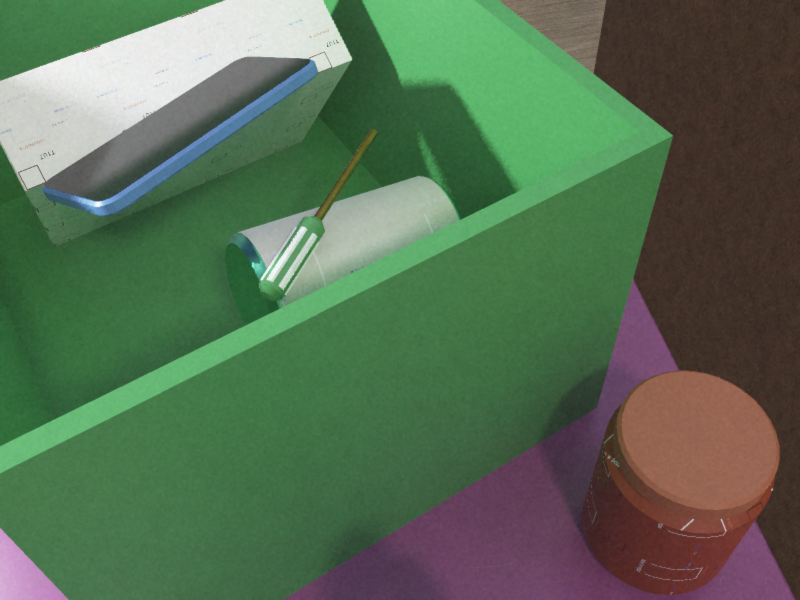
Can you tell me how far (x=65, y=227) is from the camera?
1.944 feet

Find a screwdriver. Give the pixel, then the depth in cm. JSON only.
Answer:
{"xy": [306, 236], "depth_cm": 42.3}

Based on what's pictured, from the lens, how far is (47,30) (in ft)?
1.943

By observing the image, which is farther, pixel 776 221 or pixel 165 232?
pixel 776 221

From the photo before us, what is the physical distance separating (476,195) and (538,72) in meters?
0.126

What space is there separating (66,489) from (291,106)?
339 mm

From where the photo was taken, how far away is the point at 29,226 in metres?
0.647

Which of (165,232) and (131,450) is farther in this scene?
(165,232)

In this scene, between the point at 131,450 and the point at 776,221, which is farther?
the point at 776,221

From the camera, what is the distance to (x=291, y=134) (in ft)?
2.149

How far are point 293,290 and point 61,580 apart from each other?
0.167 meters

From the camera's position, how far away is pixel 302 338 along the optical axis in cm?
31.6

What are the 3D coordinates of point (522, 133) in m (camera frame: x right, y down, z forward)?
(0.064, -0.087, 0.450)

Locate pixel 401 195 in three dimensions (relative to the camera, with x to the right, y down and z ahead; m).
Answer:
(0.001, -0.057, 0.470)

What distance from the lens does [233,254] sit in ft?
1.476

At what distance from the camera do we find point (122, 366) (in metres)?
0.564

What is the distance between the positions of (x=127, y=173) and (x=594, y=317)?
0.245 metres

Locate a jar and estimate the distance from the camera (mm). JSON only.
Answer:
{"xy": [679, 481], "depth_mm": 389}

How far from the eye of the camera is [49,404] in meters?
0.548
